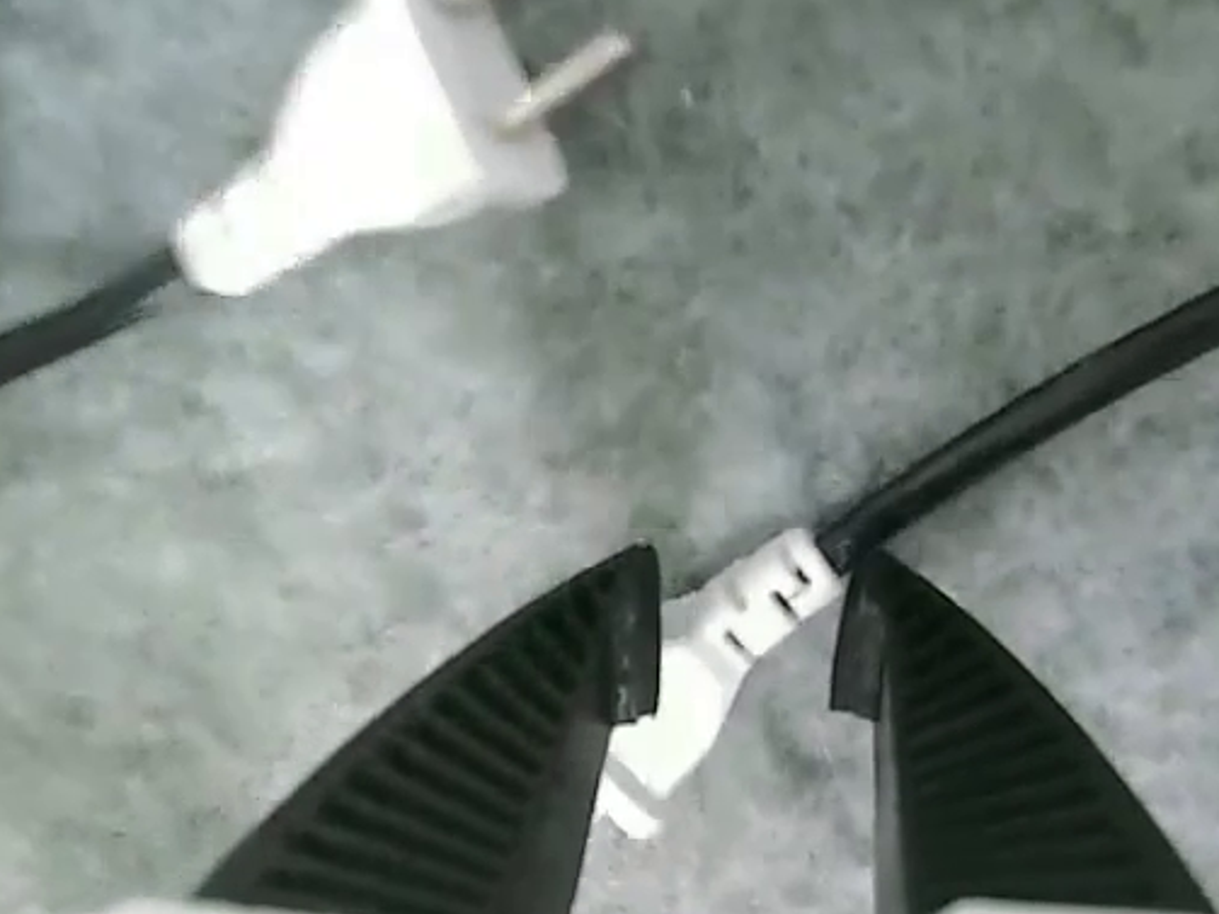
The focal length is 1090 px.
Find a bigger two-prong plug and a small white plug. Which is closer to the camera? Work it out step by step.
Bigger two-prong plug: at (388, 122), depth ≈ 9.9 cm
Small white plug: at (713, 667), depth ≈ 12.5 cm
Depths: 9.9 < 12.5
Closer: bigger two-prong plug
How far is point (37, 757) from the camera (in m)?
0.145
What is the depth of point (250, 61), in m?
0.110
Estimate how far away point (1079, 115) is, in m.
0.107
